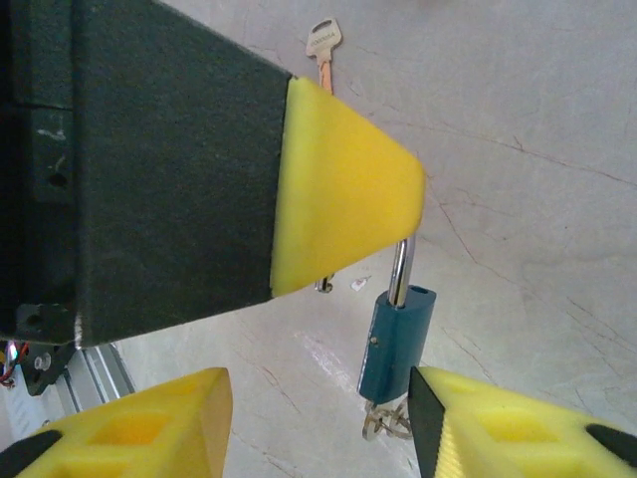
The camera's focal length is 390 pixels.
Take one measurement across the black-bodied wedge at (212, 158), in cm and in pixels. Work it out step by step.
Real span: about 4.1 cm
Opposite edges: (212, 32), (212, 315)
Apparent span = 315 - 32 = 283 px
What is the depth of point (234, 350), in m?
0.23
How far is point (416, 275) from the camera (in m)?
0.18
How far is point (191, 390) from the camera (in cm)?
7.8
